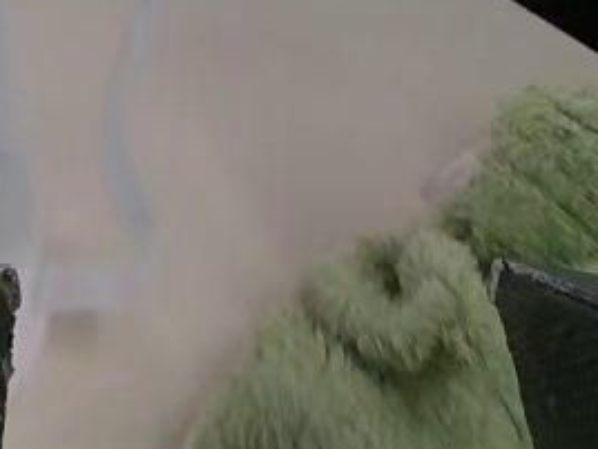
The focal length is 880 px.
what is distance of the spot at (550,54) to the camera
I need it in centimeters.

30.7

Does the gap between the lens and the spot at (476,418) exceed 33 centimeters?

No.

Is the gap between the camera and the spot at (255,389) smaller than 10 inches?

Yes.

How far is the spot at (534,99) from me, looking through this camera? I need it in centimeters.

16.5

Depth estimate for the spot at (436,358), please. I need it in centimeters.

14.4

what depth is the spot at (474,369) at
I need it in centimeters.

14.2

